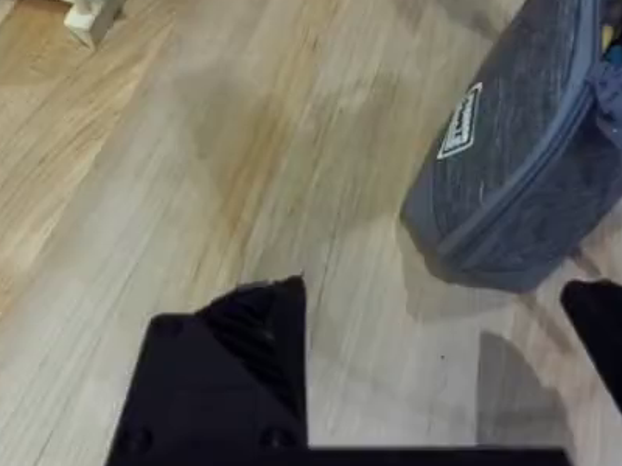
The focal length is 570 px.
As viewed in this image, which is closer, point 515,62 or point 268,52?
point 515,62

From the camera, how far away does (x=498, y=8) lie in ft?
1.20

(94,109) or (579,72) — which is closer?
(579,72)

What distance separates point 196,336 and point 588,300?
148 mm

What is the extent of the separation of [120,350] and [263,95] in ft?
0.52

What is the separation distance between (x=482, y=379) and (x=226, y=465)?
193mm

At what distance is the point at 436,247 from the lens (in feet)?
0.88

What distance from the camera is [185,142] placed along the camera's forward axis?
304 millimetres

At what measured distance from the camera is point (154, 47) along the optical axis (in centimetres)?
32.9

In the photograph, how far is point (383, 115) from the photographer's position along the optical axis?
32.2cm

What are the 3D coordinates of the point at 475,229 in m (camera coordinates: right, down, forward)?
(0.070, -0.002, 0.244)

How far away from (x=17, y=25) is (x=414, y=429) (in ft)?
1.01

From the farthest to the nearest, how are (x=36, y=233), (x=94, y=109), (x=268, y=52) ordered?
1. (x=268, y=52)
2. (x=94, y=109)
3. (x=36, y=233)

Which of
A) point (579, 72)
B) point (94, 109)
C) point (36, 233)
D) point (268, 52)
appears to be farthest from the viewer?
point (268, 52)

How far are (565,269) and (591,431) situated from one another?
0.08 meters

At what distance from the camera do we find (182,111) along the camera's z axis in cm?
31.2

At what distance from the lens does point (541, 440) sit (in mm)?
254

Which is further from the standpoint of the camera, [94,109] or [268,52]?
[268,52]

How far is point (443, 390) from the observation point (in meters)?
0.26

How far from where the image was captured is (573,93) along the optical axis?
222mm

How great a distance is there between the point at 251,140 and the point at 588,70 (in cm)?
16.4

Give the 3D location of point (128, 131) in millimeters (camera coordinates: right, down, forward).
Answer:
(-98, -54, 304)

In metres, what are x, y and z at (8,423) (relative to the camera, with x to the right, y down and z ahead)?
(-0.129, 0.081, 0.238)
